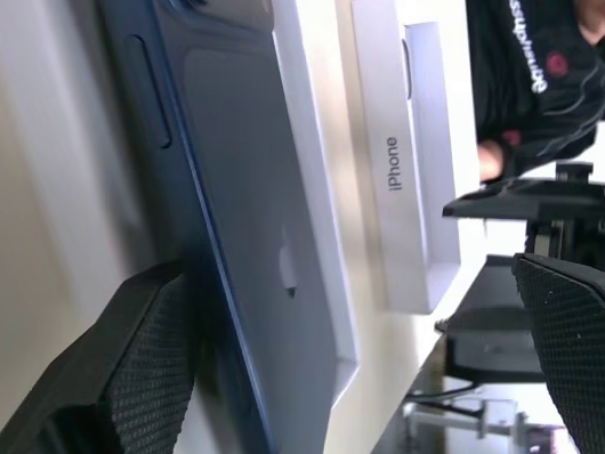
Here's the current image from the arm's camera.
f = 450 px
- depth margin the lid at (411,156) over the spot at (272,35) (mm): 118
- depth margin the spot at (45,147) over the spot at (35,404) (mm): 39
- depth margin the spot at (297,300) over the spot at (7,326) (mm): 41
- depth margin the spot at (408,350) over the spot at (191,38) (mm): 220
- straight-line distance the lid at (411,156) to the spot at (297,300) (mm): 156
